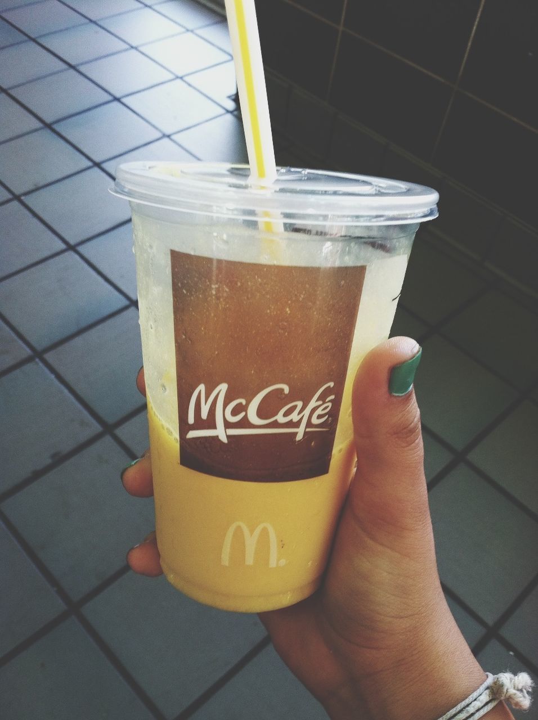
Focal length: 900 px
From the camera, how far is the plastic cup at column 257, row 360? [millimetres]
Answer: about 270 millimetres
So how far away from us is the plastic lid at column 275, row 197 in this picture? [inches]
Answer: about 9.9 inches
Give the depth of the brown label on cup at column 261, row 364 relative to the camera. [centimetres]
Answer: about 27.0 centimetres
